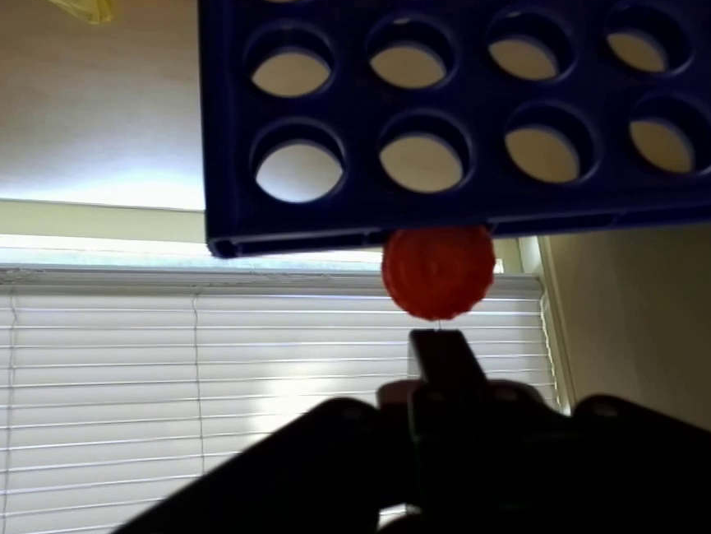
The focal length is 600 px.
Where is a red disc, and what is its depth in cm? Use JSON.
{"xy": [439, 260], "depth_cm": 15.9}
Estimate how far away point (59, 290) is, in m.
0.688
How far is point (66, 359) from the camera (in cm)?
66.9
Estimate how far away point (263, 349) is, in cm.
74.4
